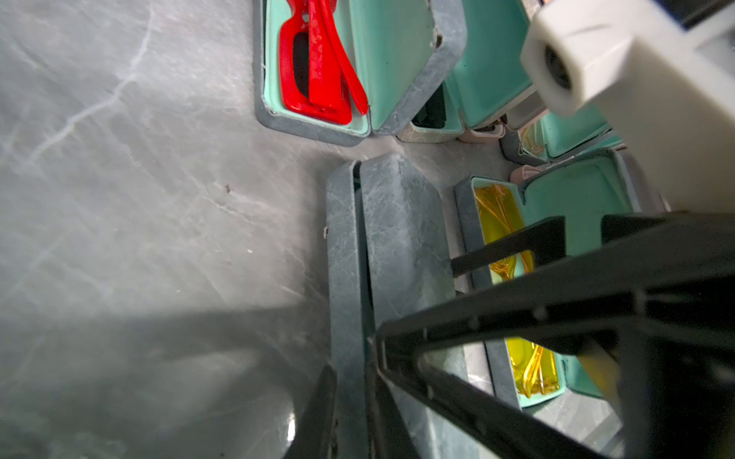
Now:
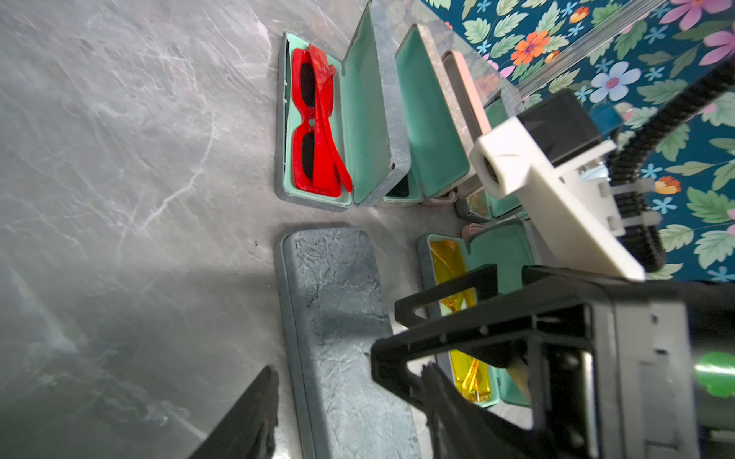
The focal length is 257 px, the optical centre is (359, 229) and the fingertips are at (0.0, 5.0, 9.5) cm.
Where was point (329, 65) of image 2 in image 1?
out of view
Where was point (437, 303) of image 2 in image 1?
[486, 268]
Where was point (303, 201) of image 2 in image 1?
[297, 127]
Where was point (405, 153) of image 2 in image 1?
[457, 21]
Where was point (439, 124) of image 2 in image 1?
[492, 17]
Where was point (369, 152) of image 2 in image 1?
[391, 57]
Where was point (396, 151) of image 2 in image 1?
[443, 16]
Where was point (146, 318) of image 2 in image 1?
[42, 305]
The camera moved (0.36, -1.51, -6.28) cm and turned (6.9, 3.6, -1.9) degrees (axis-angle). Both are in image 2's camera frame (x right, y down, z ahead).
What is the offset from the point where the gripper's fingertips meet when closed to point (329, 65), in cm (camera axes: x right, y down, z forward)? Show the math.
In image 1: out of view, so can't triangulate
Depth by eye ~ 26.2 cm
Right of the camera ~ -3.0 cm
Down from the camera ~ -15.6 cm
Offset = (right, down, depth) - fingertips = (-3.0, -15.6, 26.2) - (0.0, 5.0, 9.5) = (-3.0, -20.6, 16.7) cm
Would closing now pinch that exact spot? no
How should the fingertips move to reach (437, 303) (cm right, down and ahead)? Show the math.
In image 1: (486, 268)
Lens distortion: small
Without the rotation = (486, 268) rotated by (-6.9, -3.6, 1.9) degrees = (468, 303)
Shift in x = 468 - 437 = 31 px
Pixels from centre = 468 - 359 = 109 px
Depth = (focal length * move right - pixels from centre * move ahead) / shift = (257 * 0.36 - 109 * (-6.28)) / 31 = (92.52 - (-684.52)) / 31 = 777.04 / 31 = 25.1 cm
Right of the camera ~ 7.6 cm
Down from the camera ~ 6.8 cm
Offset = (right, down, depth) - fingertips = (7.6, 6.8, 25.1) - (0.0, 5.0, 9.5) = (7.6, 1.8, 15.6) cm
Would closing now pinch that exact spot? no
